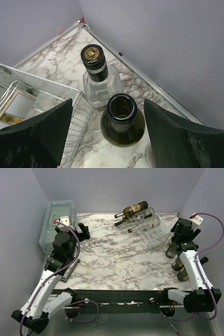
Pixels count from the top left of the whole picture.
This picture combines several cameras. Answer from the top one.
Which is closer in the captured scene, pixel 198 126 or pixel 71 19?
pixel 198 126

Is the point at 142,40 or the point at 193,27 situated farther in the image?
the point at 142,40

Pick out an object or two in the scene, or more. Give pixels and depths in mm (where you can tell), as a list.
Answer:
- uncapped dark green wine bottle (122,117)
- black cap (92,57): 160 mm

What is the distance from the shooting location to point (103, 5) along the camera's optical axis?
412mm

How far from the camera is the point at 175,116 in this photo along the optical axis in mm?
94

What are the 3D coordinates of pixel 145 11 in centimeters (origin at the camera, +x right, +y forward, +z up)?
(7.1, 30.3, 16.3)

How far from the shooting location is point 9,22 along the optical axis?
0.414m

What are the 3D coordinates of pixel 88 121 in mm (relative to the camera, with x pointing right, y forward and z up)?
(-72, 404, -106)

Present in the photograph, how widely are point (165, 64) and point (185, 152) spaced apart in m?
0.340

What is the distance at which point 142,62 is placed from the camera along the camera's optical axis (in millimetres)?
462

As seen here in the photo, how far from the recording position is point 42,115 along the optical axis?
98mm

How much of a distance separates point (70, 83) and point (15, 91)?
0.661 ft

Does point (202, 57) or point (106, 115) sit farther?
point (202, 57)

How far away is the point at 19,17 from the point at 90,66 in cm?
41.5

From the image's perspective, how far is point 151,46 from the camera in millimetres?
369

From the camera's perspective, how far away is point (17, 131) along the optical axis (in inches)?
2.70

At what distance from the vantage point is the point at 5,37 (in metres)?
0.433

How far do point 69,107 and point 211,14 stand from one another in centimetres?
24.1
